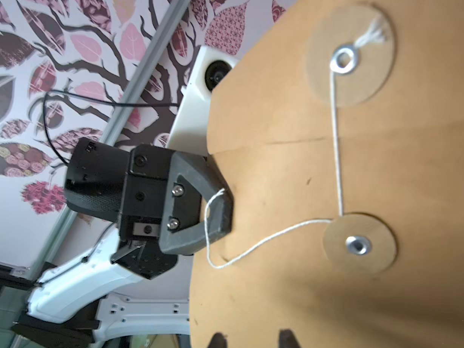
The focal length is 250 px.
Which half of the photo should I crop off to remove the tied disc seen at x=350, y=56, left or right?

Right

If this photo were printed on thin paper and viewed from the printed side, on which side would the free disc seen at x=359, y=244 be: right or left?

Right

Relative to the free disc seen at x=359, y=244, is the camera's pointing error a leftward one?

Yes

